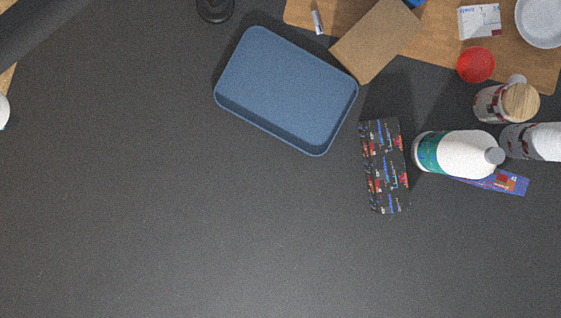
**Question:** Would the battery at (316, 22) be more than 1.6 m from the camera in this shot? Reply YES or NO.
**Answer:** NO

**Question:** For the log: distance between the battery at (316, 22) and the box at (384, 165) (metres)?
**Answer:** 0.33 m

**Question:** Which is farther from the spot the photo was taken from, the bottle at (457, 153) or the box at (384, 165)?
**Answer:** The box

